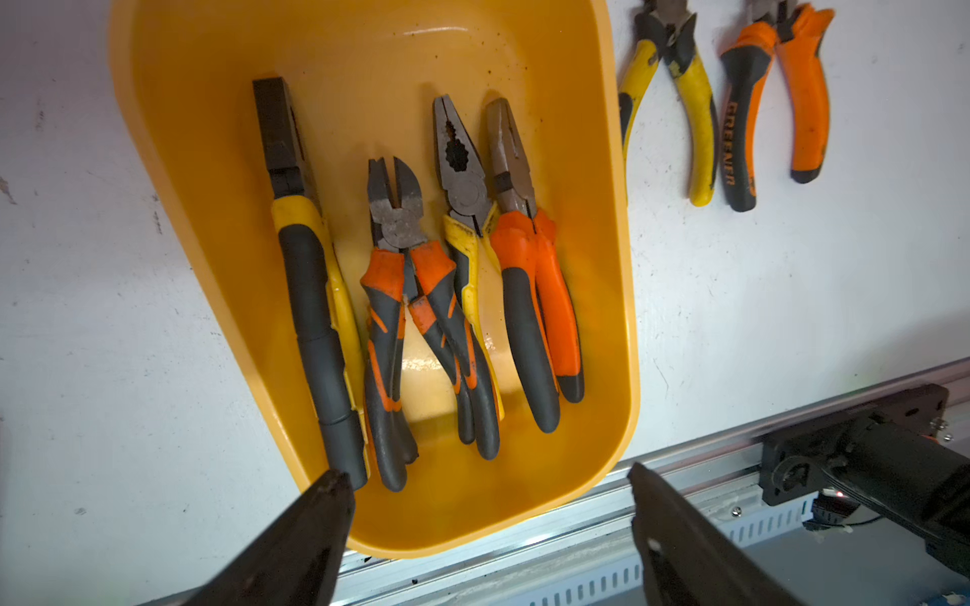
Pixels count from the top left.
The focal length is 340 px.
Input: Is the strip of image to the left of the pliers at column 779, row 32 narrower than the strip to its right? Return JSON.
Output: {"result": "no"}
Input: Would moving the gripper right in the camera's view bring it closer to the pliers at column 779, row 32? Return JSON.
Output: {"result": "yes"}
